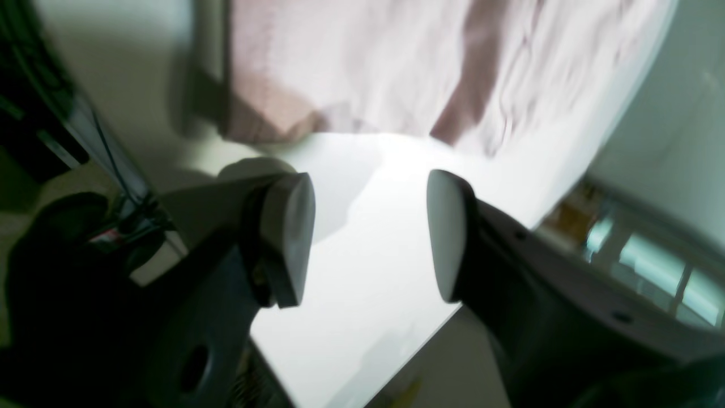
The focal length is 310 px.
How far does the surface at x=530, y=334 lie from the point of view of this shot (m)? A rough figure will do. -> 0.06
